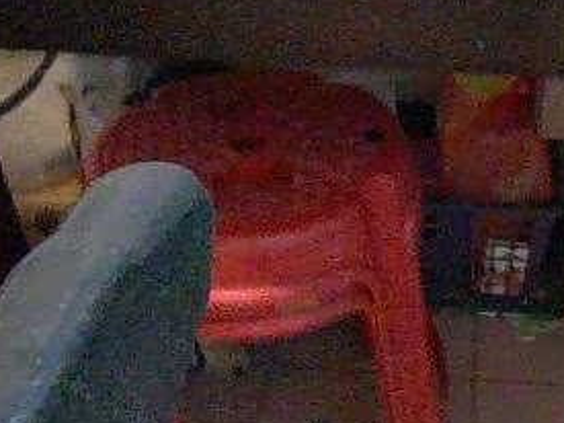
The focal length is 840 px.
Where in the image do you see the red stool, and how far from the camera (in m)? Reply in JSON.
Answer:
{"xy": [286, 274], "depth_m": 0.704}

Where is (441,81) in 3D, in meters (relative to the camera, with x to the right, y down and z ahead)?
(0.214, -0.175, 1.094)

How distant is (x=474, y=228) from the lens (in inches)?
44.06

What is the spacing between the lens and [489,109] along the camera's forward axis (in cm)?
106.5

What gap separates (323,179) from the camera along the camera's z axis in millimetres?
738

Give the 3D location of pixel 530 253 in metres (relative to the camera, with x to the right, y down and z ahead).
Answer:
(0.344, 0.059, 1.124)

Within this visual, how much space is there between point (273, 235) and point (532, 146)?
0.50 meters

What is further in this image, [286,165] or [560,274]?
[560,274]

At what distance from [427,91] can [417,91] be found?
0.064ft

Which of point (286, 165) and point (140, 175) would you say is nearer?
point (140, 175)

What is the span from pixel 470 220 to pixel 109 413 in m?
1.07

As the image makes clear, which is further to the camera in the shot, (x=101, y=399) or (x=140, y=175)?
(x=140, y=175)

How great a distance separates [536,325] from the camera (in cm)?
114.9

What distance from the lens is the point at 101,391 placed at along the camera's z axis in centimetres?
7.4

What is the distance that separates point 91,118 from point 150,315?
3.605ft

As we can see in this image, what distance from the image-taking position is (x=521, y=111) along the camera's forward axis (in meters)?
1.05

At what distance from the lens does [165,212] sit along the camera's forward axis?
8.9 centimetres

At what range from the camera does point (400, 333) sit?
0.77 meters
